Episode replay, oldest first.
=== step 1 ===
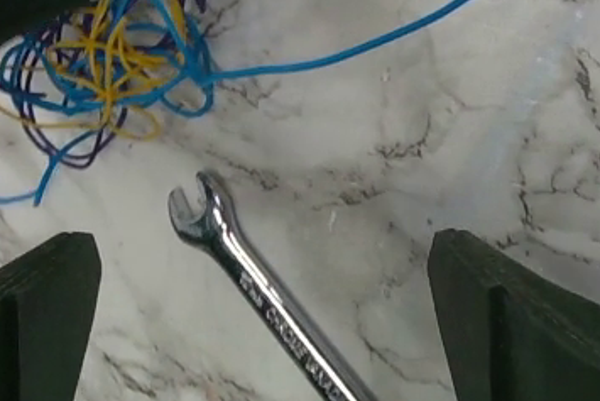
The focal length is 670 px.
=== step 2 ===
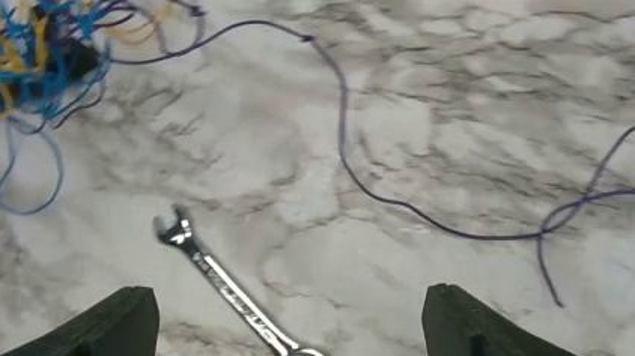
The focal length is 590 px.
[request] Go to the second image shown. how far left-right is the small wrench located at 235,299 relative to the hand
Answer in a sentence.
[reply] Centering the tool tip on the small wrench located at 235,299 calls for a sideways translation of 3.8 cm to the left.
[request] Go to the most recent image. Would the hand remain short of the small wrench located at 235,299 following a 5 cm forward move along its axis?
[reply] Yes
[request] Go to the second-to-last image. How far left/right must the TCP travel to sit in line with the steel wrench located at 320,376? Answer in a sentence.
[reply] I need to move sideways to line up with the steel wrench located at 320,376, and the move is 1.5 cm to the right.
